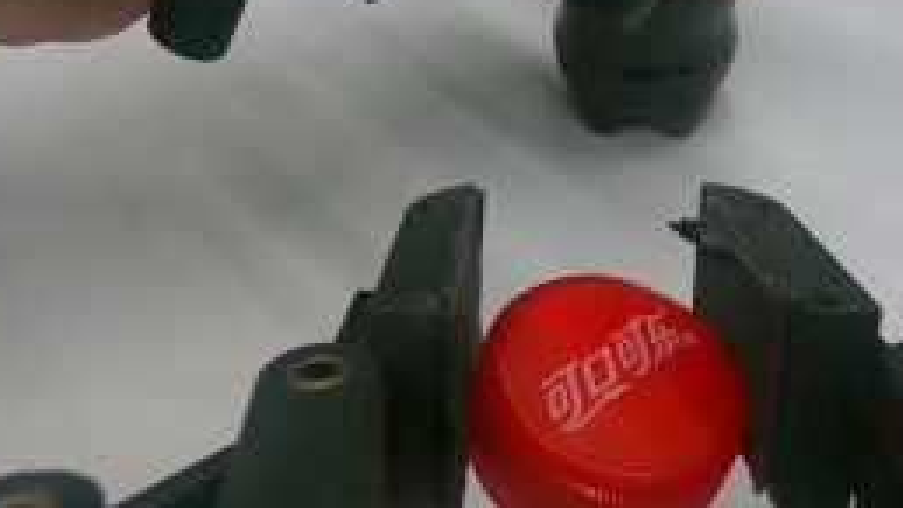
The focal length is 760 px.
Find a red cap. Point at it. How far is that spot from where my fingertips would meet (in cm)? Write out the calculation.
Where the fingertips would meet: at (583, 246), depth ≈ 11.2 cm
Red cap: at (607, 415), depth ≈ 7.8 cm
Forward = object depth - fingertip depth = 7.8 - 11.2 = -3.4 cm
Right of the fingertips ≈ 0.0 cm
Down from the fingertips ≈ 1.5 cm
Distance = √(forward² + right² + down²) = √((-3.4)² + 0.0² + 1.5²) = 3.7 cm
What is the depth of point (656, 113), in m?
0.25
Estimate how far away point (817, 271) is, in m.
0.08
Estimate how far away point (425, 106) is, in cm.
28.4
